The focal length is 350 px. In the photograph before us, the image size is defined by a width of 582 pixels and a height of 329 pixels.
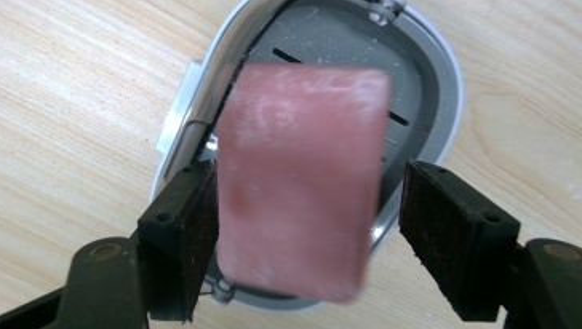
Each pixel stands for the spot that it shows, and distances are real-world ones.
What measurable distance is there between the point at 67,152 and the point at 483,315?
192 mm

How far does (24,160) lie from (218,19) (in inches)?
5.03

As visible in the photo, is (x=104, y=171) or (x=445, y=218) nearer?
(x=445, y=218)

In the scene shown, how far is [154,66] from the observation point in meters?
0.162

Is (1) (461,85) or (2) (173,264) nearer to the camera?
(2) (173,264)

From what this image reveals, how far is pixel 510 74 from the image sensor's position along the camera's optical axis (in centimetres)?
16.0

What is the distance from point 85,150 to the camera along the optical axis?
177 mm

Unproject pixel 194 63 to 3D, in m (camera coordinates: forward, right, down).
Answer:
(0.156, -0.044, -0.046)

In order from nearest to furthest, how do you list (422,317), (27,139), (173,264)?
(173,264)
(27,139)
(422,317)

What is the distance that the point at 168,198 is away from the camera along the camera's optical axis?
0.257 feet

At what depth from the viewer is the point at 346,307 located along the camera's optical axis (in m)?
0.204

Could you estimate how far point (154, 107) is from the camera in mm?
169

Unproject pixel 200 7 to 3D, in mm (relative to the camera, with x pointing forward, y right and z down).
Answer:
(154, -40, -71)

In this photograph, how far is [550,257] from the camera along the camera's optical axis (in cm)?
6.6

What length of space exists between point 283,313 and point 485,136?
147 mm

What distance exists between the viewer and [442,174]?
0.091m

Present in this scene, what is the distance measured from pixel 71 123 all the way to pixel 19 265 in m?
0.100

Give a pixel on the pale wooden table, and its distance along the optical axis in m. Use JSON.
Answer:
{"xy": [39, 93], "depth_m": 0.168}
